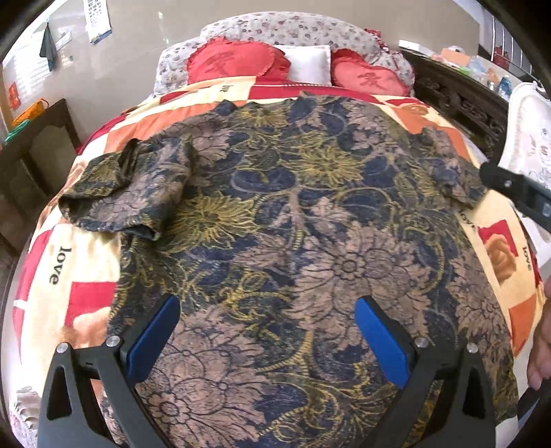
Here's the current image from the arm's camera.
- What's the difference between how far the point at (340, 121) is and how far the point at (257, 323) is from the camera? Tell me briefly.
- 131 mm behind.
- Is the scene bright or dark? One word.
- Bright
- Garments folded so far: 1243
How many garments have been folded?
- 1243 garments
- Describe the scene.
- A dark garment with a floral pattern is spread out on a bed covered with a colorful printed sheet. Red and white pillows sit at the head of the bed, and black and blue gripper fingers show at the bottom. Cluttered furniture stands on both sides, and part of a hand is visible at the right edge.
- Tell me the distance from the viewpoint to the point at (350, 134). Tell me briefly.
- The point at (350, 134) sits about 274 mm away.
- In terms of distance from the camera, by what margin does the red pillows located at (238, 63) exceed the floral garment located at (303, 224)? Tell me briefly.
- The red pillows located at (238, 63) is 361 mm farther back.
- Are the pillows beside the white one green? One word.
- Red
